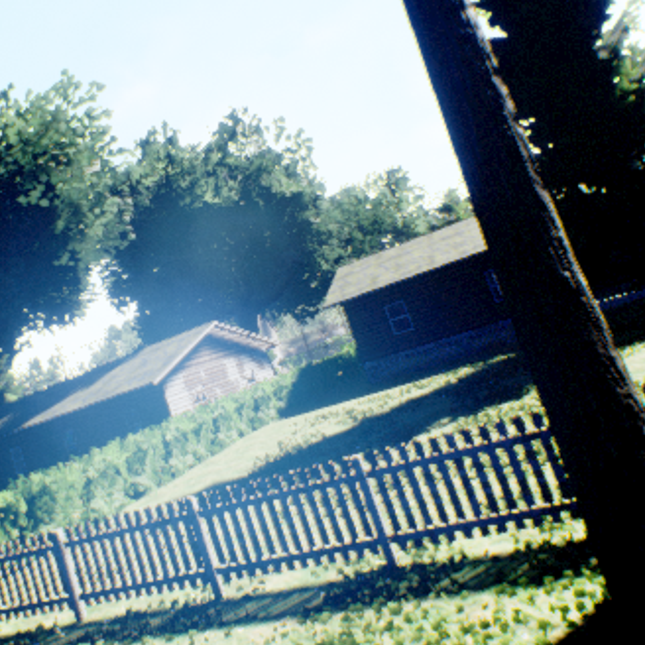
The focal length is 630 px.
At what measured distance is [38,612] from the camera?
9.86m

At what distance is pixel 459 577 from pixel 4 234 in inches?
955

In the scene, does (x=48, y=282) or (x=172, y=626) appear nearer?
(x=172, y=626)

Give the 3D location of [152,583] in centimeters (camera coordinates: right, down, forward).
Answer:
(-254, 380, 918)

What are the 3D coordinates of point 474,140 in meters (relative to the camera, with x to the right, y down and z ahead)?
(1.31, -1.65, 5.90)

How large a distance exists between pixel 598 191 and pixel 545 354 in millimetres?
23712

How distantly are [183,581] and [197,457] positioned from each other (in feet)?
48.4

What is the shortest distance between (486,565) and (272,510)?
8.79 feet

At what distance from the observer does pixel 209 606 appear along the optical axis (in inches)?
339

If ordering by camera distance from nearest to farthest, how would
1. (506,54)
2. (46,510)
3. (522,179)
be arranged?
1. (522,179)
2. (46,510)
3. (506,54)

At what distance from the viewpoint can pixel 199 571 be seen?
29.4ft

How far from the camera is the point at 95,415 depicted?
32358mm

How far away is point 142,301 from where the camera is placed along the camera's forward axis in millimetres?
54737

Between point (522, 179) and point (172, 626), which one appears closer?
point (522, 179)

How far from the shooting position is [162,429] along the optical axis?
21.7m

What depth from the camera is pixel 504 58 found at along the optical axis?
2717 cm

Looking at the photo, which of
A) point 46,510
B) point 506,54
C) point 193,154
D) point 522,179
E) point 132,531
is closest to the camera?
point 522,179

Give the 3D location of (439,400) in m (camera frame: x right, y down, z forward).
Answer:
(3.43, 2.36, 20.96)

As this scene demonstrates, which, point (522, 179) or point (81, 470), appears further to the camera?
point (81, 470)

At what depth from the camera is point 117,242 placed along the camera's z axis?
26728 millimetres

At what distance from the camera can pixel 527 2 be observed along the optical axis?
84.2 ft

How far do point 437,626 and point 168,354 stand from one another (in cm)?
2742

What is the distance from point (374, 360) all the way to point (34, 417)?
755 inches
